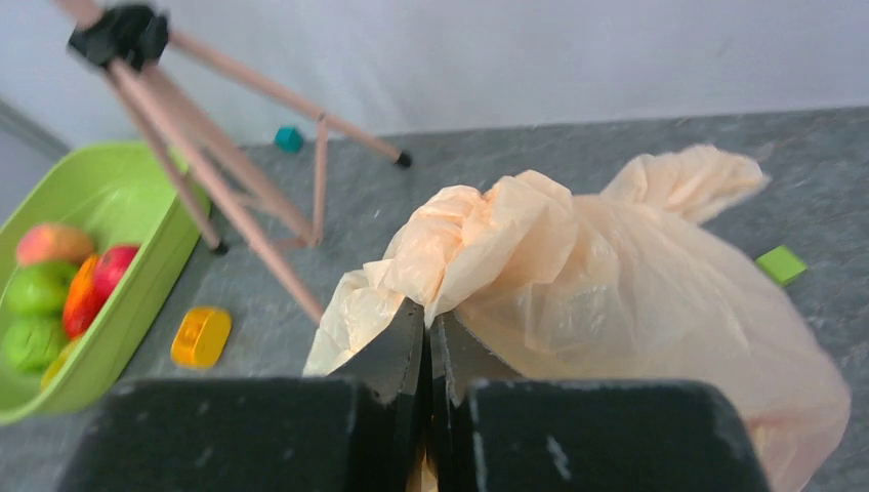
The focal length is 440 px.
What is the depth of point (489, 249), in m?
0.127
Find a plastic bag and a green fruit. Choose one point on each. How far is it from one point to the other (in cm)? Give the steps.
Plastic bag: pixel (586, 281), depth ~ 15.8 cm
Green fruit: pixel (37, 289), depth ~ 53.3 cm
Offset in the image plane ~ 53.7 cm
Depth offset = 53.3 - 15.8 = 37.5 cm
Total distance = sqrt(offset in the image plane**2 + depth offset**2) = sqrt(53.7**2 + 37.5**2) = 65.5 cm
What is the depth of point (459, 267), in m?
0.124
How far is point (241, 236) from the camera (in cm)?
57.7
